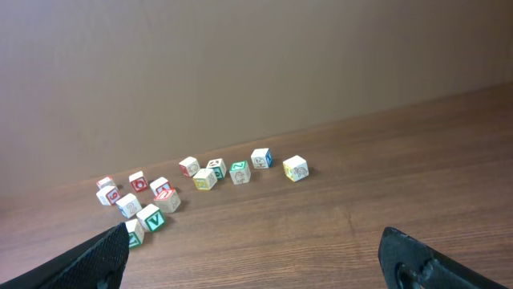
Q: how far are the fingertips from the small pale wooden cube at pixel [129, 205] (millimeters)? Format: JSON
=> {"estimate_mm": 449}
